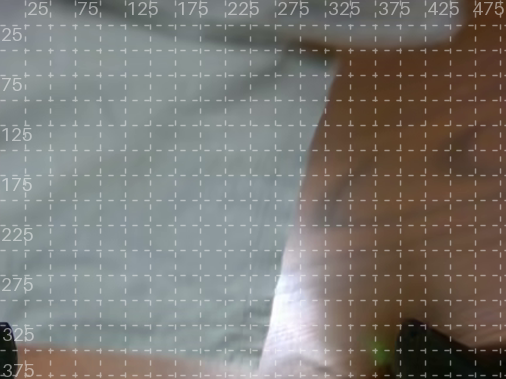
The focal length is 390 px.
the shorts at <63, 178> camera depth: 28.2 cm
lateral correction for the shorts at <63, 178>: left
